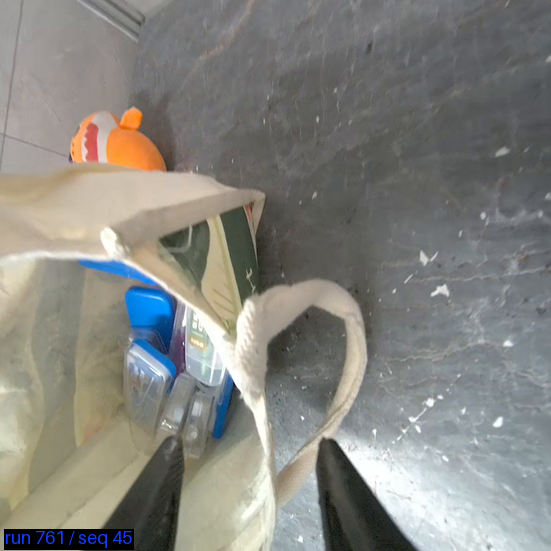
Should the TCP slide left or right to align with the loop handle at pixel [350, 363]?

right

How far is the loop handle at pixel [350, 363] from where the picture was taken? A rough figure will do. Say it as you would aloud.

twenty-three centimetres

